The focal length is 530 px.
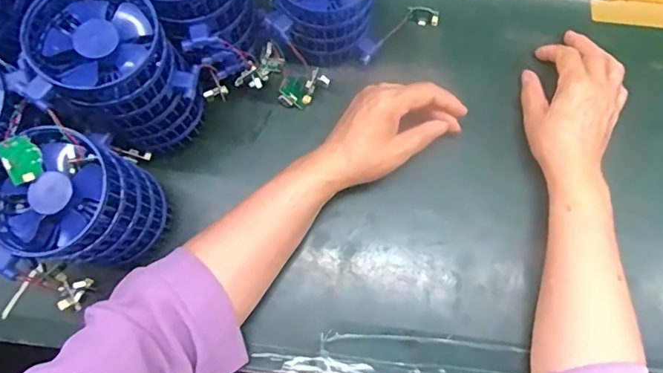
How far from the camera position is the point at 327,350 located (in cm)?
45.8

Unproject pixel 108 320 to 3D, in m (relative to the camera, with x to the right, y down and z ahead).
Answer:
(-0.160, 0.096, 0.392)

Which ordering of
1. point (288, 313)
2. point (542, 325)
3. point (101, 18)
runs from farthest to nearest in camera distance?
point (288, 313) > point (542, 325) > point (101, 18)

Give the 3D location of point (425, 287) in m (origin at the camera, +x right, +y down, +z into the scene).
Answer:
(0.084, 0.091, 0.471)

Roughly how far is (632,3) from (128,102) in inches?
19.13

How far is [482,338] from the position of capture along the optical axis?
0.45m

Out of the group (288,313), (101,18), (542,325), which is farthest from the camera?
(288,313)

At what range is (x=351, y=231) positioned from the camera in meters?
0.49

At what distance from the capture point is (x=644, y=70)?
50.3 cm

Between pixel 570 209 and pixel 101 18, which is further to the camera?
pixel 570 209

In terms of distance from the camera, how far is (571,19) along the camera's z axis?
0.52m

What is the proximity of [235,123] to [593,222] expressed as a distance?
0.33 m

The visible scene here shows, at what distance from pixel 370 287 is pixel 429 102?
0.17m

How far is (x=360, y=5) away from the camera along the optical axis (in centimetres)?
44.3

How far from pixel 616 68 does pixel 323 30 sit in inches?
10.61

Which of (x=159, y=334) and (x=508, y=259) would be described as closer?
(x=159, y=334)

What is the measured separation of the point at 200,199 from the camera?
1.672 ft

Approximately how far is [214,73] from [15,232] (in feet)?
0.63

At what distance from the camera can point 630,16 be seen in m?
0.51

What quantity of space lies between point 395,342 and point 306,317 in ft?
0.26

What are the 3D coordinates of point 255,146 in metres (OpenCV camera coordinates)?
(-0.073, -0.038, 0.510)

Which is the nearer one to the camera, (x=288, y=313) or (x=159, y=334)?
(x=159, y=334)

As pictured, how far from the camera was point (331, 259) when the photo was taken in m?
0.48
